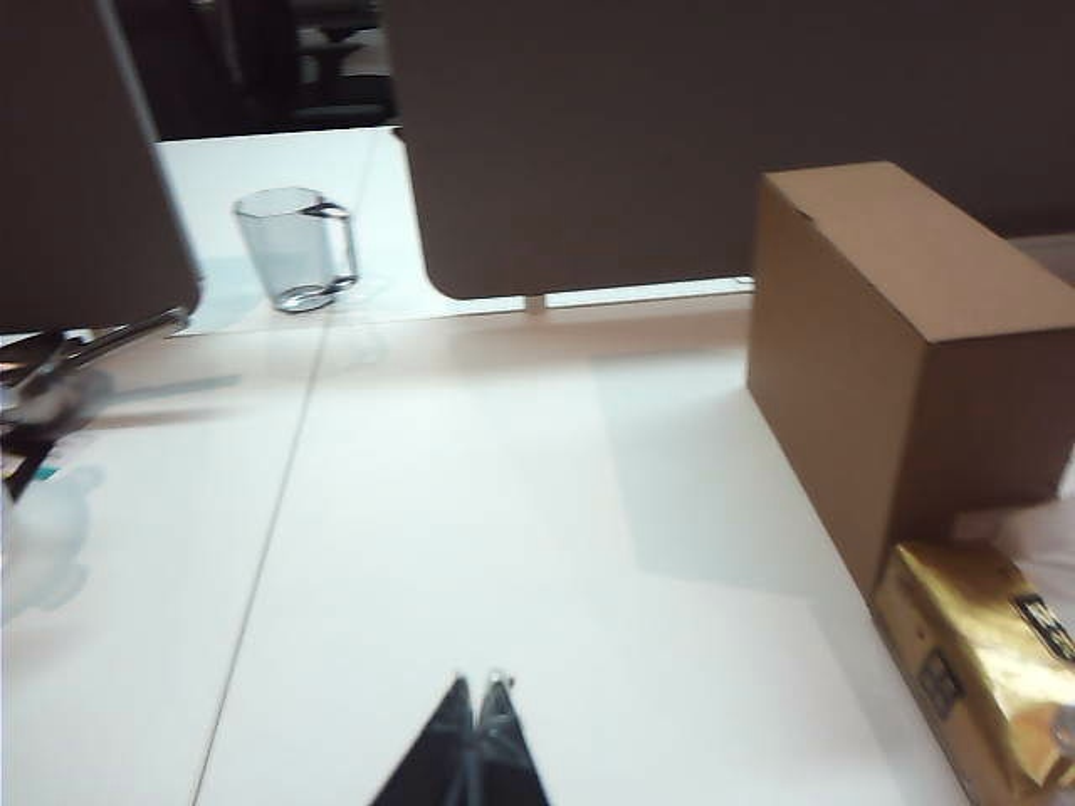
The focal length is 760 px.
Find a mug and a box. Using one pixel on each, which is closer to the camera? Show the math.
Mug: pixel (299, 251), depth ≈ 74.3 cm
Box: pixel (901, 353), depth ≈ 36.4 cm
Depths: 36.4 < 74.3
Closer: box
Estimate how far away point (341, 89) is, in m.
2.923
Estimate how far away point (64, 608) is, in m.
0.461
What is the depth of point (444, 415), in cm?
61.6
